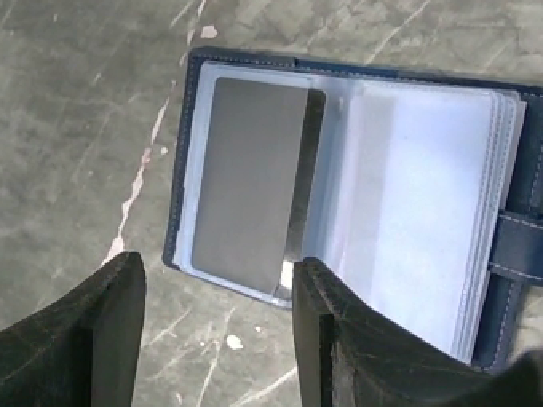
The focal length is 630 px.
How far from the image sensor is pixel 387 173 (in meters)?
0.232

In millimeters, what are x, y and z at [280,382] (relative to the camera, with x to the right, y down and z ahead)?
(4, 78, 277)

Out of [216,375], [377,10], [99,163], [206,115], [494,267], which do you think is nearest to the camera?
[494,267]

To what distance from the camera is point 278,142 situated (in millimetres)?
254

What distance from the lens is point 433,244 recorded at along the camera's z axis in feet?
0.733

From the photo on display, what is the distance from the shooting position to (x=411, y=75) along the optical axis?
0.234 metres

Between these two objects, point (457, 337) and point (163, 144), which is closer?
point (457, 337)

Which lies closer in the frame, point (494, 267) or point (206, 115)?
point (494, 267)

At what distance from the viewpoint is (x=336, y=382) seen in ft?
0.327

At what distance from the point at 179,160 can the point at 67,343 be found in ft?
0.659

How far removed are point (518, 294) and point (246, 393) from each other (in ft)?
0.424

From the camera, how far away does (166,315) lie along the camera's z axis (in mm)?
308

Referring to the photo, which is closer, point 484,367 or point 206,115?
point 484,367

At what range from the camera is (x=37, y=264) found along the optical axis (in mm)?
356

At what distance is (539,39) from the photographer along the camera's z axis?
21.5cm

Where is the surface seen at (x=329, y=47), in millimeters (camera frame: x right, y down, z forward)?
(23, -63, 254)

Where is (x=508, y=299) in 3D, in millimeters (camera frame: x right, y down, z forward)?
(81, 33, 219)

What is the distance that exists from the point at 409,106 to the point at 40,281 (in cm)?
23.7

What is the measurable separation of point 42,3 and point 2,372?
307mm

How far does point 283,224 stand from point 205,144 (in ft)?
0.172

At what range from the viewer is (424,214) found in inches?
8.85

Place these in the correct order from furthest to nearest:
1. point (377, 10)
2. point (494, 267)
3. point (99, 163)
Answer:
point (99, 163), point (377, 10), point (494, 267)

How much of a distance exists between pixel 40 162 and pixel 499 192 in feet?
0.816
